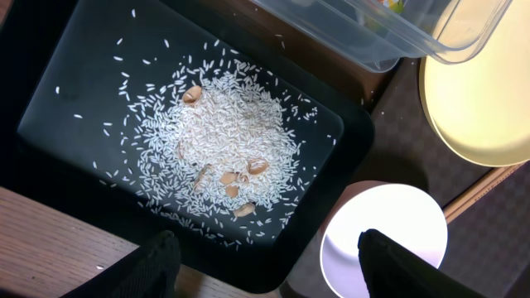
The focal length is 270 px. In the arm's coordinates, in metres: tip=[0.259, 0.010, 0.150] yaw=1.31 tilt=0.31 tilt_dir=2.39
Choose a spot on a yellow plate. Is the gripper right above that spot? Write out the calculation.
Yellow plate: pixel (474, 91)
Spot straight below the gripper: (240, 156)
Gap right in the picture ≈ 0.233 m
Gap up in the picture ≈ 0.061 m
Picture right, in the arm's axes = (cos(yaw), sin(yaw)) = (cos(1.31), sin(1.31)) = (0.258, 0.966)
Picture up, in the arm's axes = (-sin(yaw), cos(yaw)) = (-0.966, 0.258)
Move = gap right × picture right + gap up × picture up = 0.233 × (0.258, 0.966) + 0.061 × (-0.966, 0.258) = (0.001, 0.241) m
New position = tip + move = (0.259, 0.010) + (0.001, 0.241) = (0.260, 0.251) m
Distance to move = √(0.001² + 0.241²) = 0.241 m
Lined up (within 0.02 m)? 0.241 ≥ 0.02, so no
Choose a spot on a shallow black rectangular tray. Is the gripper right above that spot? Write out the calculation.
Shallow black rectangular tray: pixel (46, 157)
Spot straight below the gripper: (240, 156)
Gap right in the picture ≈ -0.166 m
Gap up in the picture ≈ 0.001 m
Picture right, in the arm's axes = (cos(yaw), sin(yaw)) = (cos(1.31), sin(1.31)) = (0.258, 0.966)
Picture up, in the arm's axes = (-sin(yaw), cos(yaw)) = (-0.966, 0.258)
Move = gap right × picture right + gap up × picture up = -0.166 × (0.258, 0.966) + 0.001 × (-0.966, 0.258) = (-0.044, -0.160) m
New position = tip + move = (0.259, 0.010) + (-0.044, -0.160) = (0.215, -0.150) m
Distance to move = √((-0.044)² + (-0.160)²) = 0.166 m
Lined up (within 0.02 m)? 0.166 ≥ 0.02, so no
